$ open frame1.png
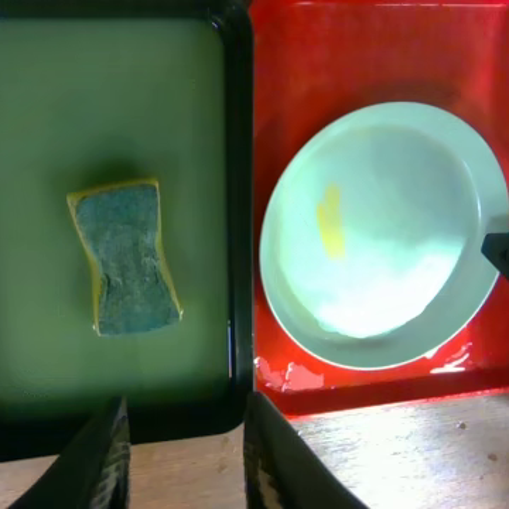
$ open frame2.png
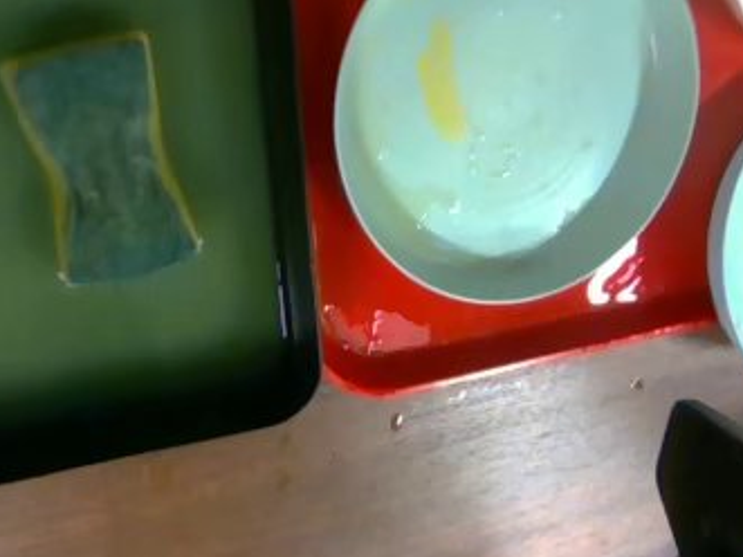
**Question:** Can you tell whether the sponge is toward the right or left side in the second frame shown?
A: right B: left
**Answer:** B: left

